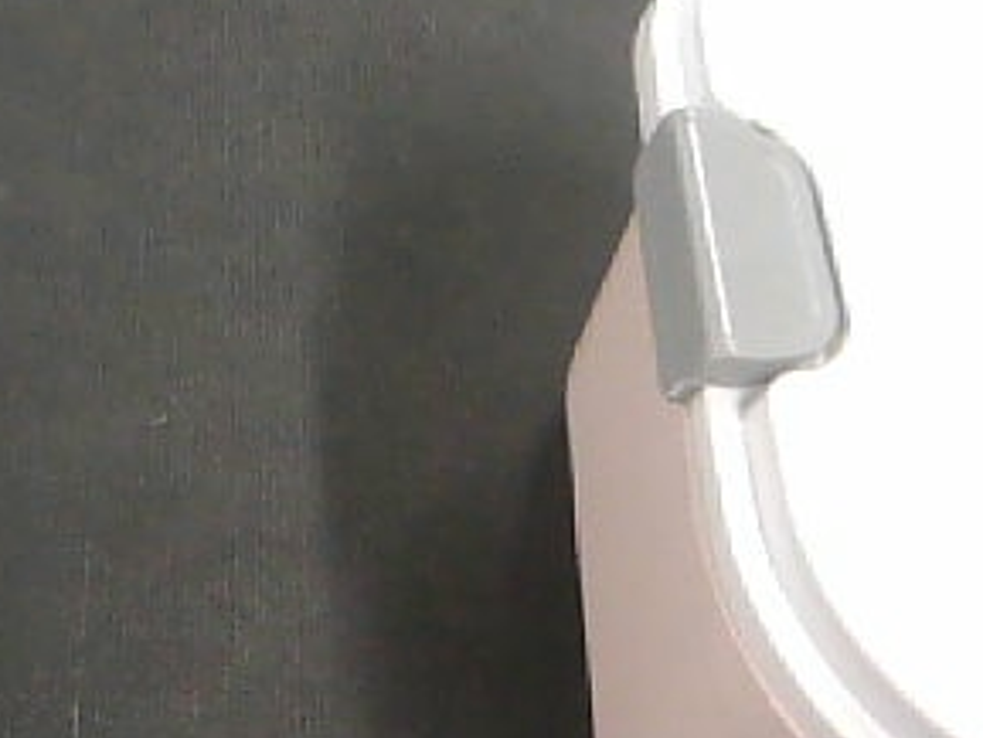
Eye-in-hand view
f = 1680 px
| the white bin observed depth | 354 mm |
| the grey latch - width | 36 mm |
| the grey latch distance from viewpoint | 322 mm |
